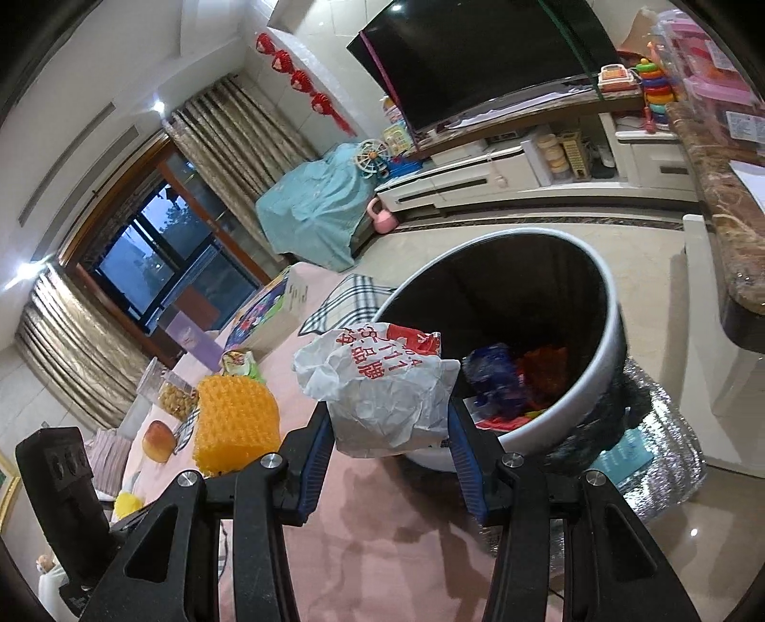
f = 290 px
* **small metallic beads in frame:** No
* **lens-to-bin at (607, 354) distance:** 0.111 metres
